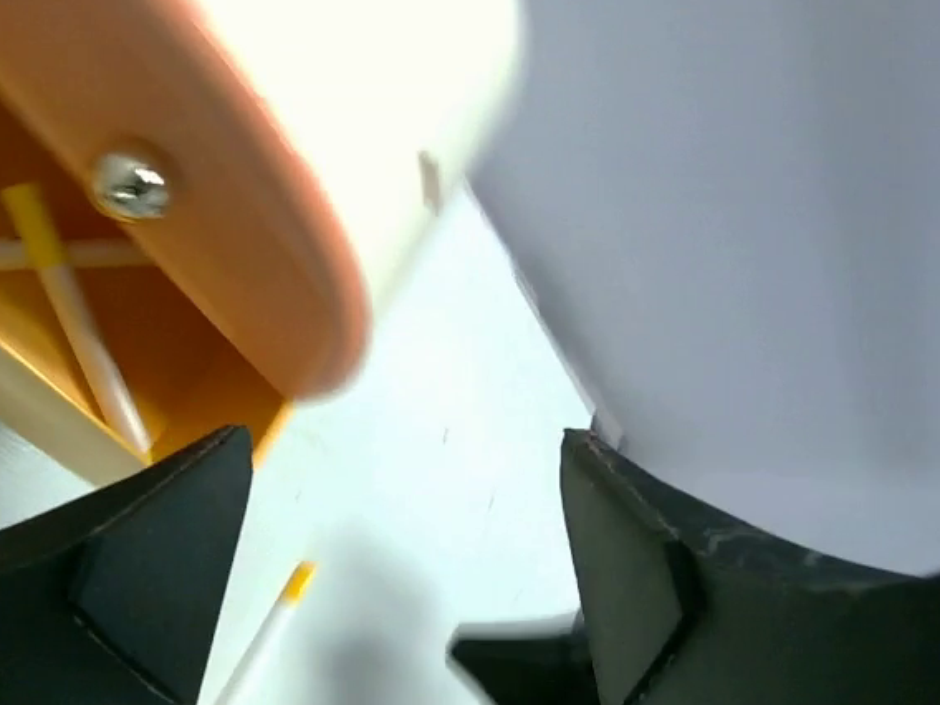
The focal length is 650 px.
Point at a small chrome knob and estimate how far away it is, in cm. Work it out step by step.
Pixel: (131, 189)
Edge pixels: (93, 186), (167, 186)
Size in pixels = 167 - 93 = 74 px
Physical size ~ 2.0 cm
Distance = focal length * physical size / size in pixels = 650 * 2.0 / 74 = 17.6 cm
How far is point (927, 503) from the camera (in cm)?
77.8
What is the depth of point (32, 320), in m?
0.264
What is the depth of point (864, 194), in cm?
55.3
